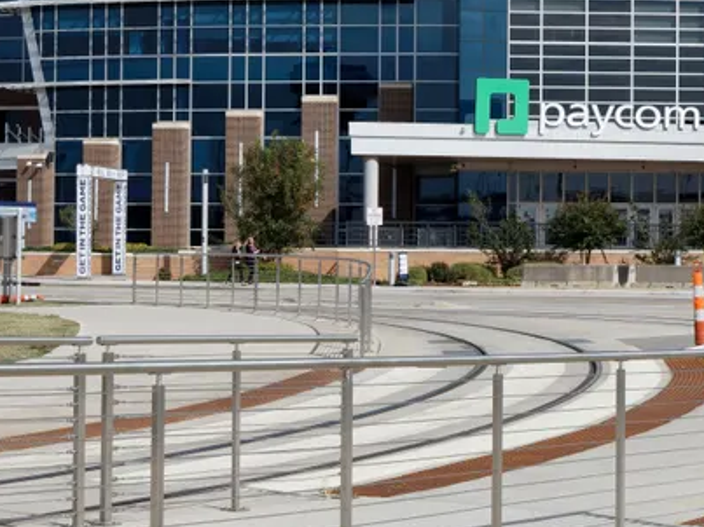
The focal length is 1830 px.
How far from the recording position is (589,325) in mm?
35178

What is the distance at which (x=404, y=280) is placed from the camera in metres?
65.2

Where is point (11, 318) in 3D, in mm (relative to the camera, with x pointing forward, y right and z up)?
(36789, -6737, -1079)

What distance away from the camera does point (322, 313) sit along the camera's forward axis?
39276 millimetres

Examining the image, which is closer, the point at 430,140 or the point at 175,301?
the point at 175,301

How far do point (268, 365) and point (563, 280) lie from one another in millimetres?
54080

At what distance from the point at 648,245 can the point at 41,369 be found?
67142 mm

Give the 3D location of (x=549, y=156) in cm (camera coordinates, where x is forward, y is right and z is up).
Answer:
(7846, 852, 463)

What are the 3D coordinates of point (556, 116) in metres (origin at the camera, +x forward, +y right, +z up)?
(78.61, 8.85, 6.38)

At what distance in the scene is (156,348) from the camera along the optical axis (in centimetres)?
2780

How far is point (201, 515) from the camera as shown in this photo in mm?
11456

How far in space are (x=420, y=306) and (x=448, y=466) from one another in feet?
102

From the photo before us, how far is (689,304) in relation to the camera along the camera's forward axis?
45209mm

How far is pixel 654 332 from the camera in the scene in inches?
1270

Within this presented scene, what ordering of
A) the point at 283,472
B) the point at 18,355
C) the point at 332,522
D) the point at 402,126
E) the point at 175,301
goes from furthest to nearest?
1. the point at 402,126
2. the point at 175,301
3. the point at 18,355
4. the point at 283,472
5. the point at 332,522

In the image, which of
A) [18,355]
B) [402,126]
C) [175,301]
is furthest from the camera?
[402,126]

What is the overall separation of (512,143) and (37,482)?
65.8 metres

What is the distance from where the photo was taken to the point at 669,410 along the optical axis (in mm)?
18535

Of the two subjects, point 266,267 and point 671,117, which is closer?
point 266,267

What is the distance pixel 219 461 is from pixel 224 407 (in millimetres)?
4066

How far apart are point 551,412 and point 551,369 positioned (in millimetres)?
6310

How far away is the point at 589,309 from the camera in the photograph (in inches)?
1669

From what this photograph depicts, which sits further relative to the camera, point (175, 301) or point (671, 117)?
point (671, 117)
